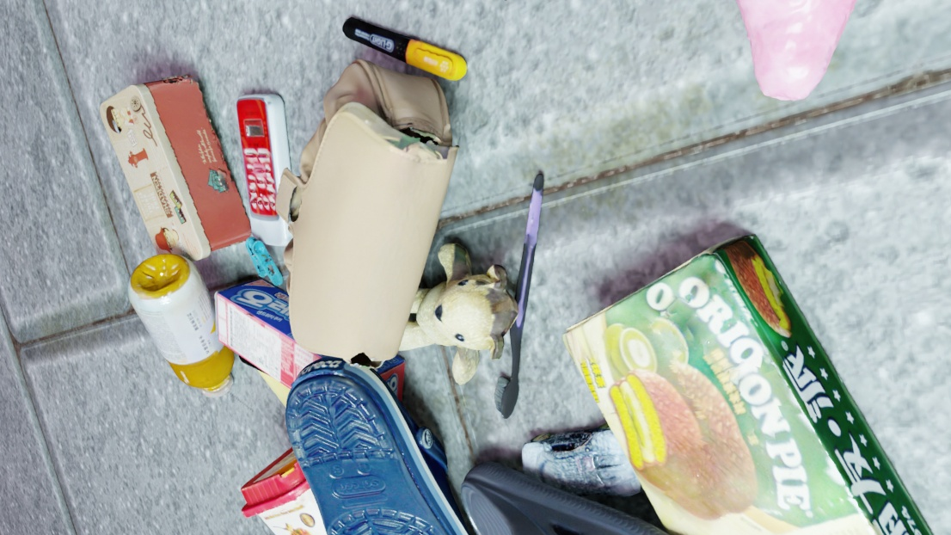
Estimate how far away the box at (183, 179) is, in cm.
77.0
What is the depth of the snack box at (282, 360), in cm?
71.6
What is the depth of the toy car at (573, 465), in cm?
55.1
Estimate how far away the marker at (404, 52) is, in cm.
57.4
